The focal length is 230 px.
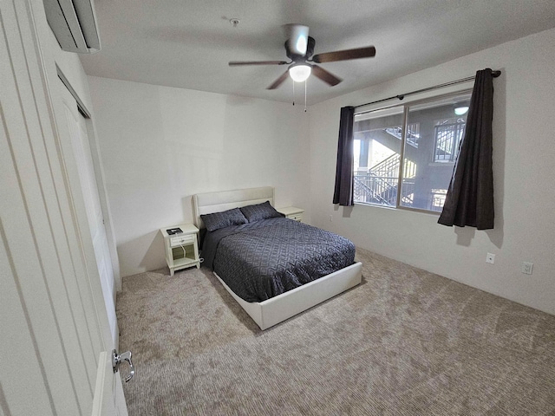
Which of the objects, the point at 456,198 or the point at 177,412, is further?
the point at 456,198

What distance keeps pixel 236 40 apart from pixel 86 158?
1748mm

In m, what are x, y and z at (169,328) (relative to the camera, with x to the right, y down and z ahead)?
(-1.00, 1.12, 2.17)

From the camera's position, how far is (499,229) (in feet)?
8.16

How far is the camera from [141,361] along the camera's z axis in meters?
1.81

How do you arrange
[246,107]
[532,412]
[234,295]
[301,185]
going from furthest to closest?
[301,185] → [246,107] → [234,295] → [532,412]

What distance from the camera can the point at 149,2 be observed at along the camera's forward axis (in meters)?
1.57

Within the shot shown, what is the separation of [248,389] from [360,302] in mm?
1431

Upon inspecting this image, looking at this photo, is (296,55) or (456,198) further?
(456,198)

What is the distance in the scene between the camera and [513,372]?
1.66 metres

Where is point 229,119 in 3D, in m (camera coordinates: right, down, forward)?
(-0.75, -1.39, 3.66)

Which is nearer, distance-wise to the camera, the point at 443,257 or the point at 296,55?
the point at 296,55

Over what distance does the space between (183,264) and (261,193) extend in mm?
1696

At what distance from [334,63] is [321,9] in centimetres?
93

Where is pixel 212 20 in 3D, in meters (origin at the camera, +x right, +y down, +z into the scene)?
(-0.49, -1.43, 1.78)

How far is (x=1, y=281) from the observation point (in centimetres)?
31

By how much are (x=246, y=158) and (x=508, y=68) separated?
3.27m

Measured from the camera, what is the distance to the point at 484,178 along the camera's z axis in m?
2.43

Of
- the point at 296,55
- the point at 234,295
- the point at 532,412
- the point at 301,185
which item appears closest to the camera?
the point at 532,412

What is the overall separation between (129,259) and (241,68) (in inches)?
111

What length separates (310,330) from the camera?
83.1 inches

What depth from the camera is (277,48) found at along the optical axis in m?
2.23

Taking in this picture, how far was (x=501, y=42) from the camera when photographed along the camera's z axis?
2260mm
